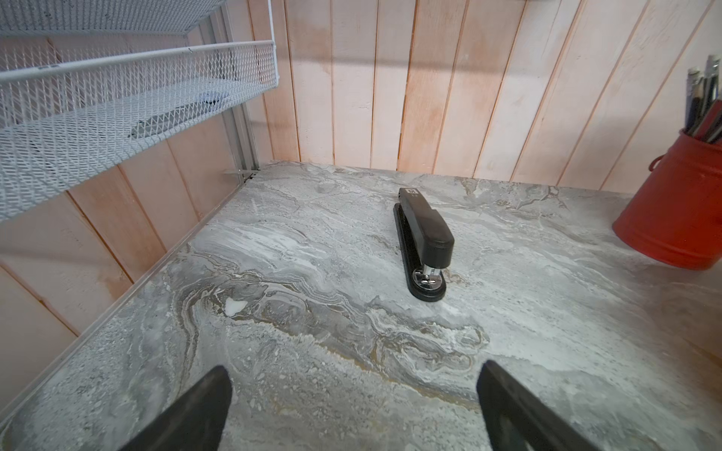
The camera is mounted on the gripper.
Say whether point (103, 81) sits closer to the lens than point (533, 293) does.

Yes.

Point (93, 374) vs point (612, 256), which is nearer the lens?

Point (93, 374).

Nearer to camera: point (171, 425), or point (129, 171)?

Point (171, 425).

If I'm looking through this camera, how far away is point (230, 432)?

16.5 cm.

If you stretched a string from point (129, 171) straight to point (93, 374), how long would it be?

20.6 cm.

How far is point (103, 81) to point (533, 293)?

36.3 cm.

